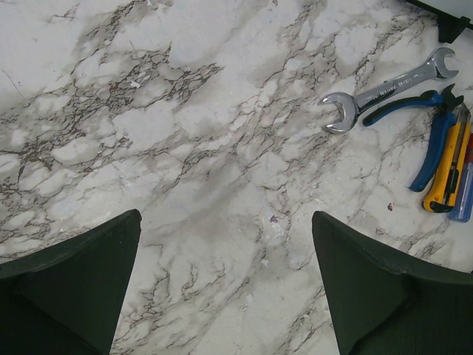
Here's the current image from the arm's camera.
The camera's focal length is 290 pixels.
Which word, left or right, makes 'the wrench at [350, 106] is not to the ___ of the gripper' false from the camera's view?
Right.
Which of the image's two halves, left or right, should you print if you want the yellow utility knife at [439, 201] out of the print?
Left.
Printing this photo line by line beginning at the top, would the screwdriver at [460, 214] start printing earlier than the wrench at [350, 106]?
No.
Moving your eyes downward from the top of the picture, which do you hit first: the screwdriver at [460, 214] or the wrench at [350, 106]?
The wrench.
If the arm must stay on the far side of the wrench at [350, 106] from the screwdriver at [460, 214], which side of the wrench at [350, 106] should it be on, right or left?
Left.
